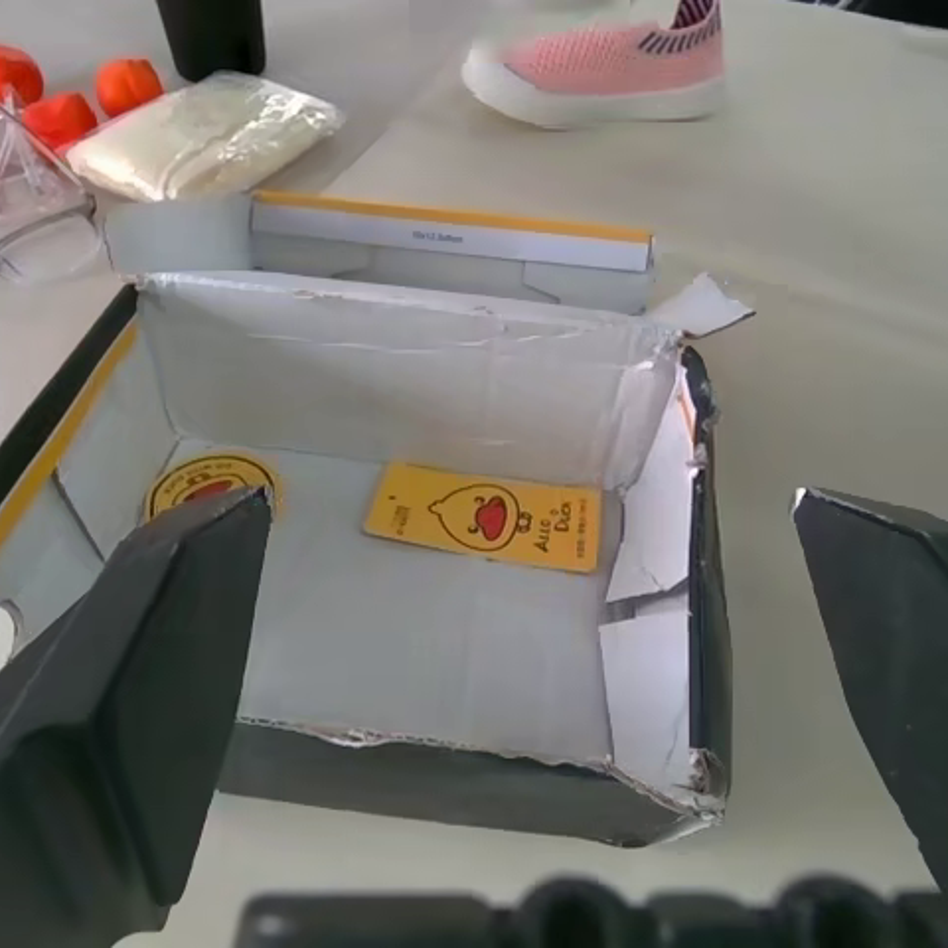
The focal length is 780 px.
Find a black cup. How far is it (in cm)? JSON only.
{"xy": [212, 30], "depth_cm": 42.9}
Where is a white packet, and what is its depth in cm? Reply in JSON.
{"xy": [226, 135], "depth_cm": 37.5}
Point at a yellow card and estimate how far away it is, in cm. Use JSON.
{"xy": [482, 518], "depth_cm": 25.1}
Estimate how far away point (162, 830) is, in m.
0.068
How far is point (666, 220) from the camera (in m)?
0.390
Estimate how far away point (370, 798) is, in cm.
18.2
